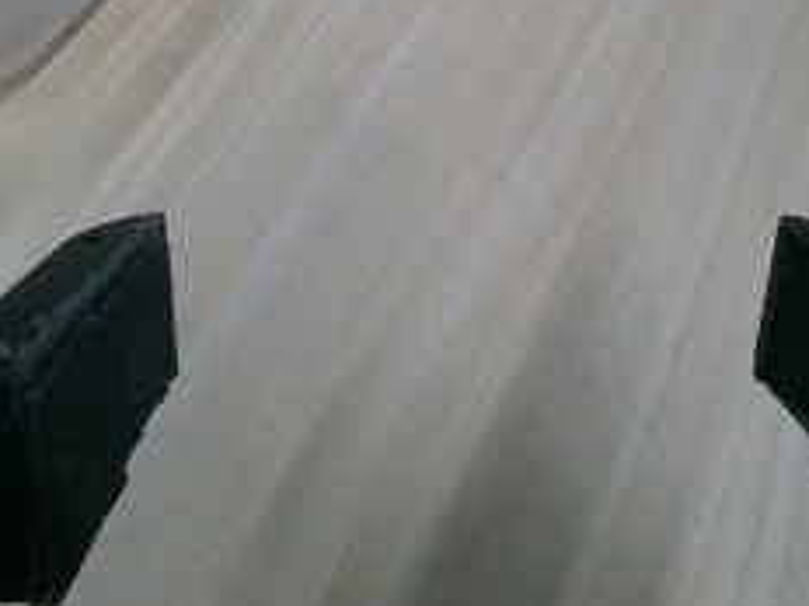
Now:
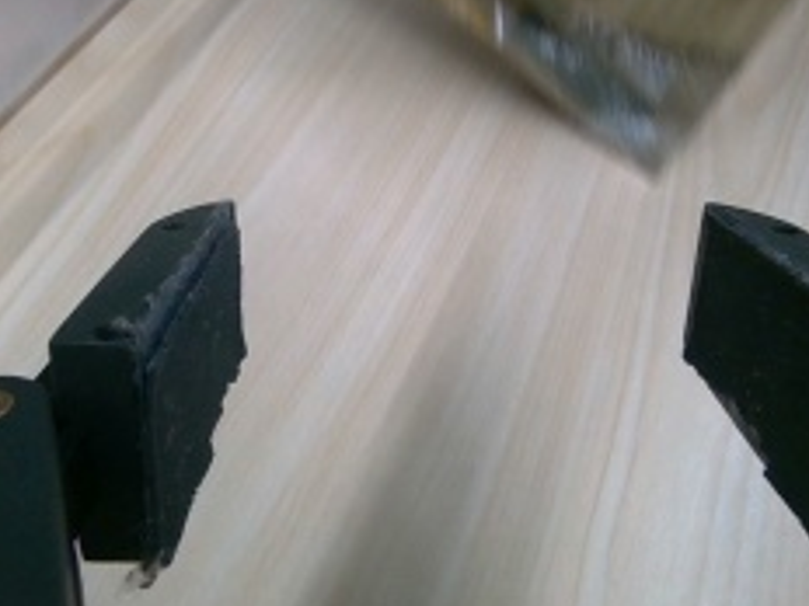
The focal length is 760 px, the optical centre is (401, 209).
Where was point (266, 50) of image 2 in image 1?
out of view
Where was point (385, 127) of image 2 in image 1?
out of view
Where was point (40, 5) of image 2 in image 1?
out of view
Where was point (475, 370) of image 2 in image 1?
[644, 243]
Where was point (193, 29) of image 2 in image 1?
out of view
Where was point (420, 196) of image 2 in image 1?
[580, 55]
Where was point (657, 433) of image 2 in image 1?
out of view
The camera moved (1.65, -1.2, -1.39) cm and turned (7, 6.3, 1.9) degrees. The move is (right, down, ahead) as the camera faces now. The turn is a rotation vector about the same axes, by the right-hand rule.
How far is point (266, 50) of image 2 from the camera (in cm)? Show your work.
In image 1: out of view, so can't triangulate
Depth ≈ 22.6 cm
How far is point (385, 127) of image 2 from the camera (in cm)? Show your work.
In image 1: out of view, so can't triangulate
Depth ≈ 21.4 cm
